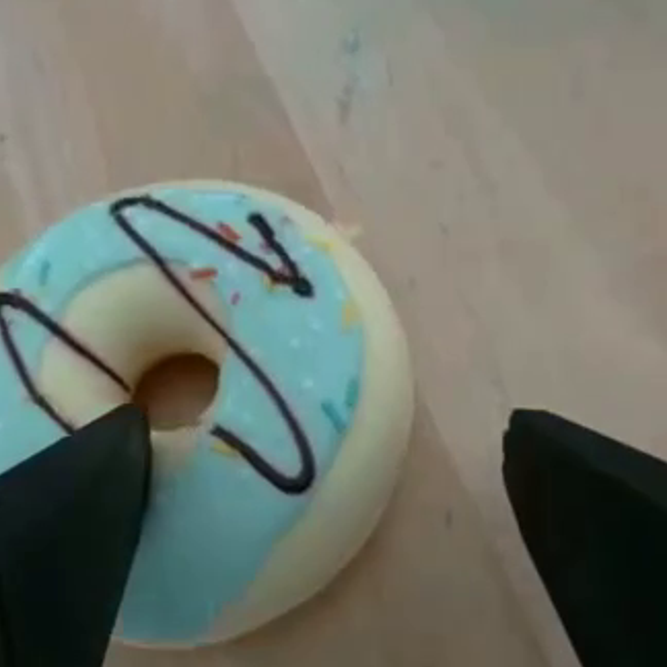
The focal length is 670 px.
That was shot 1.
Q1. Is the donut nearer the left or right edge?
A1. left

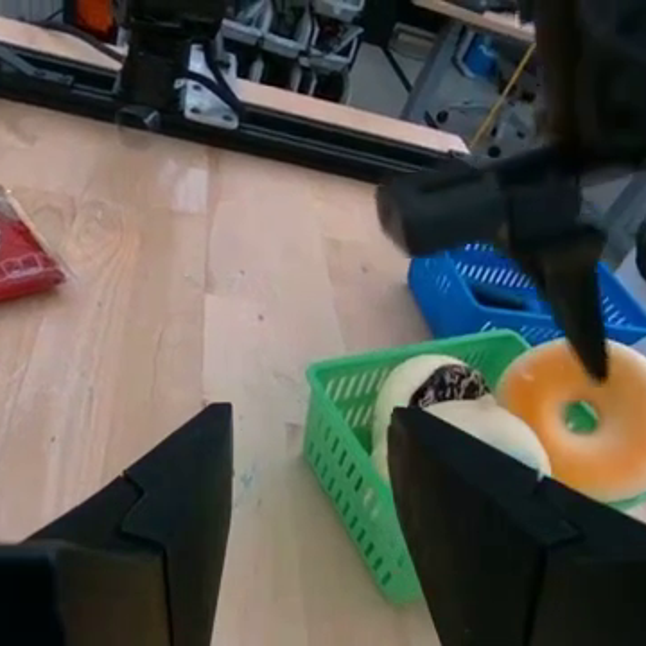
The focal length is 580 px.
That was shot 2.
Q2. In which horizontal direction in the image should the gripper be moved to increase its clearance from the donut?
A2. left

